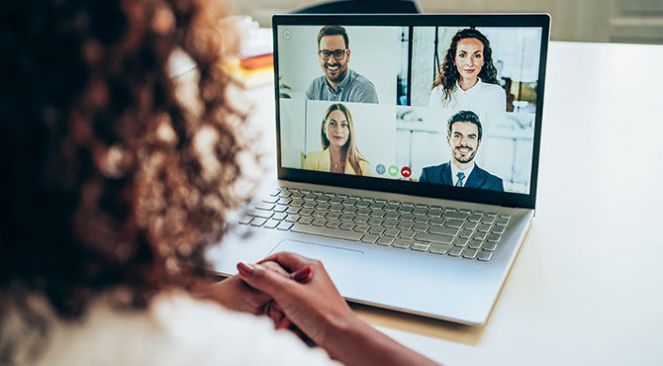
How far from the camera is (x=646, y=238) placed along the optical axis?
0.87 metres

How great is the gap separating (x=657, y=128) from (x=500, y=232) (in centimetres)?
69

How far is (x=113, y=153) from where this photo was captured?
37 cm

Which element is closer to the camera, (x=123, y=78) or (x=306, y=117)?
(x=123, y=78)

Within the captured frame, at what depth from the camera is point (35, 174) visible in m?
0.34

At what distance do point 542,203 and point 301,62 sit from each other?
47 cm

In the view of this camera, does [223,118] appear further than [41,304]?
Yes

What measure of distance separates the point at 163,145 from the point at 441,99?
62 centimetres

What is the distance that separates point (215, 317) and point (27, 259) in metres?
0.13

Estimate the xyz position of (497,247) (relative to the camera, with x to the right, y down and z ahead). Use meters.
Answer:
(0.22, 0.09, 0.82)

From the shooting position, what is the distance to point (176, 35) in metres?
0.39

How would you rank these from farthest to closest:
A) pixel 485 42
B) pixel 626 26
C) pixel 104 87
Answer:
pixel 626 26, pixel 485 42, pixel 104 87

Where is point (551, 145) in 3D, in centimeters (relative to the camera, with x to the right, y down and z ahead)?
(46, -8, 127)

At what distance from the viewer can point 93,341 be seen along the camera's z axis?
0.38 m

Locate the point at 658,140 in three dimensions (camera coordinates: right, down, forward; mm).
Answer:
(676, -87, 1253)

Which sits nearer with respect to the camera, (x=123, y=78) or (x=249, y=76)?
(x=123, y=78)

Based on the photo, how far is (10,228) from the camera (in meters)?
0.34

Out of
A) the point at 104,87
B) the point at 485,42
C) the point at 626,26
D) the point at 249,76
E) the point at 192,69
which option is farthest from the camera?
the point at 626,26

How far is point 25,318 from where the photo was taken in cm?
35

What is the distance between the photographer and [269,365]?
0.42 meters

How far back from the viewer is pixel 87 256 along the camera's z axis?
361 millimetres

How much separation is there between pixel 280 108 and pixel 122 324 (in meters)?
0.72

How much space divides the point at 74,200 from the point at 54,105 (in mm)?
56
